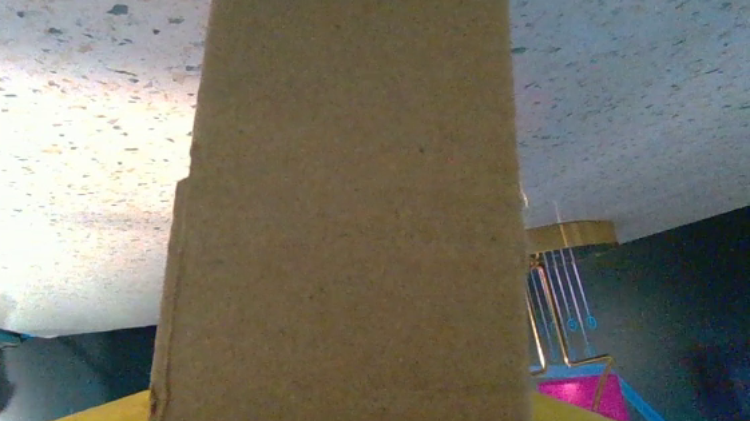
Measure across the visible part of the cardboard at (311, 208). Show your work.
Actual size ≈ 4.2 cm
Edge pixels: (175, 208), (519, 208)
Size in the image = 519 − 175 = 344 px
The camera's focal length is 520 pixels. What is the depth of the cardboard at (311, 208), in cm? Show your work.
Distance = focal length × actual size ÷ size in the image = 520 × 4.2 ÷ 344 = 6.3 cm
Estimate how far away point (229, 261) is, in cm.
6.2
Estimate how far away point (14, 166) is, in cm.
17.3
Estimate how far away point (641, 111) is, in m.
0.207
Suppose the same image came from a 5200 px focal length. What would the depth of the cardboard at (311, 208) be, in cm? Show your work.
Distance = focal length × actual size ÷ size in the image = 5200 × 4.2 ÷ 344 = 63.5 cm
